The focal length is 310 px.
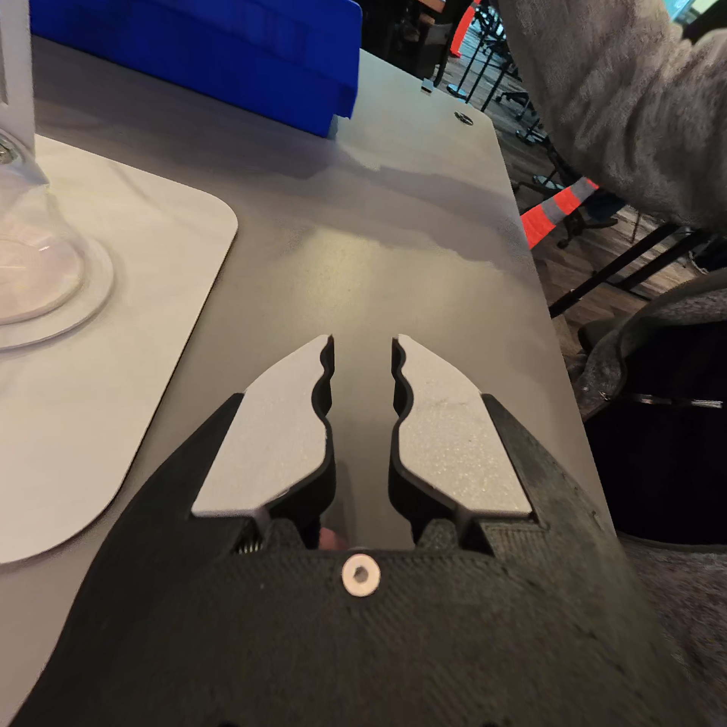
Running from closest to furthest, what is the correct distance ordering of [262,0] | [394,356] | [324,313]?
[394,356] → [324,313] → [262,0]

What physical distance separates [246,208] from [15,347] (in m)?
0.16

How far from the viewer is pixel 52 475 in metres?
0.12

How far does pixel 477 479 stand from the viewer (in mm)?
68

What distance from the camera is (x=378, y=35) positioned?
1.43m

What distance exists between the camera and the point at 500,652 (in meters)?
0.04

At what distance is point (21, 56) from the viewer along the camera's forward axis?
0.13 m

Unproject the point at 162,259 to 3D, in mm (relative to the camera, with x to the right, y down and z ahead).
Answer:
(-121, -62, 183)

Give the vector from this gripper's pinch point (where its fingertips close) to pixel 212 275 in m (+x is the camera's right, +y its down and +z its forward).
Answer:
(-0.094, -0.044, 0.047)

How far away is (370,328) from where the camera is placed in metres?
0.22

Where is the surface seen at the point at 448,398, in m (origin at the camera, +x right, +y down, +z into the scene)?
(0.025, 0.011, 0.091)

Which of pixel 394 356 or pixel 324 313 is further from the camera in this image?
pixel 324 313

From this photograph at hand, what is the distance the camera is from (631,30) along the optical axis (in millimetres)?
245

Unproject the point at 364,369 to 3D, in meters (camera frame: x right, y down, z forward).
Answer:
(0.001, 0.004, 0.199)

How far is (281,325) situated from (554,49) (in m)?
0.34

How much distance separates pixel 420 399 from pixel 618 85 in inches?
14.57

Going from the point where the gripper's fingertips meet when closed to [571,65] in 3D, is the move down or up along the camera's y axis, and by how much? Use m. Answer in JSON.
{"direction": "up", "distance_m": 0.252}

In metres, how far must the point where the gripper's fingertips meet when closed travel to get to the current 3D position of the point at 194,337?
0.10

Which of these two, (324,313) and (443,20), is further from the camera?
(443,20)

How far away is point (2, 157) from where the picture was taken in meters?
0.16

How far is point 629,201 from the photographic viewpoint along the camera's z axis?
0.32 m

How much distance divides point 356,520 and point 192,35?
38.3 centimetres

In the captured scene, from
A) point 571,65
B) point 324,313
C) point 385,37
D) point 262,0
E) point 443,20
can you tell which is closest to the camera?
point 324,313

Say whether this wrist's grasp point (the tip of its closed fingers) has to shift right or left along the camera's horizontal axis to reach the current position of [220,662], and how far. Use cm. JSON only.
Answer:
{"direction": "left", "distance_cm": 1.9}

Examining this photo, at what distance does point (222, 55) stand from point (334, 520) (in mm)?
372

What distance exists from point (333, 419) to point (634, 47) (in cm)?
38.4
